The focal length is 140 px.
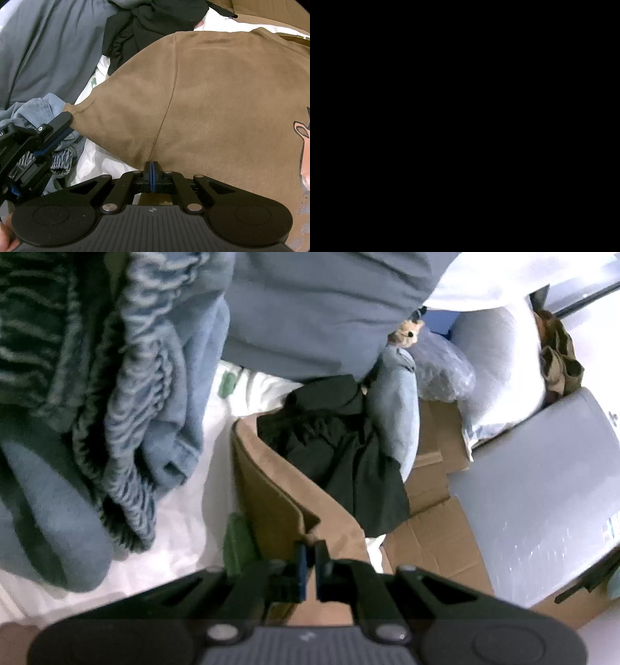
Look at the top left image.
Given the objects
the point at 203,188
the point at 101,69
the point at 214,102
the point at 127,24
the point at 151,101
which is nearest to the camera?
the point at 203,188

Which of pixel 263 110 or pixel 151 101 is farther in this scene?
pixel 151 101

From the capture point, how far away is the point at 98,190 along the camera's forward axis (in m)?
0.068

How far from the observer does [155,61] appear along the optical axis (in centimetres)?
22.0

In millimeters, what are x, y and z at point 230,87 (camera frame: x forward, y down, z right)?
(160, -56, 100)

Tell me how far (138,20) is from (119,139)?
10.83 inches

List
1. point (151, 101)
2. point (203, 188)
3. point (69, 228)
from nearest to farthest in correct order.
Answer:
1. point (69, 228)
2. point (203, 188)
3. point (151, 101)

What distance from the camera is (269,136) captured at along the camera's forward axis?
113 mm

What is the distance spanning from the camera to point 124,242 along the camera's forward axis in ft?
0.120

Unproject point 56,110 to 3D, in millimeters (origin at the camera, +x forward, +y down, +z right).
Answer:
(260, -46, -209)

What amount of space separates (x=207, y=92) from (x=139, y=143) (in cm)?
10.8

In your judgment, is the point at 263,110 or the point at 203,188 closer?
the point at 203,188

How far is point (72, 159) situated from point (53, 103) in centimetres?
14.5

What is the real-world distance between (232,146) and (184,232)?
4.59 inches

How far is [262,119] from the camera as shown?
0.407 feet

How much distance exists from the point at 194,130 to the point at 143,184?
92 millimetres

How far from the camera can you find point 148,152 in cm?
16.7

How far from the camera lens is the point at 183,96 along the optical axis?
0.590 feet

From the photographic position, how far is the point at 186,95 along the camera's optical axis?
0.588 ft

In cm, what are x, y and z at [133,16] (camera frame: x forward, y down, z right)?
(28.4, -29.8, -5.2)

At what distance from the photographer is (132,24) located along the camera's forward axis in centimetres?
28.5

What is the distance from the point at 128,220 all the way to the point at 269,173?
12.9 cm

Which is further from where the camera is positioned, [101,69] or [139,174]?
[101,69]
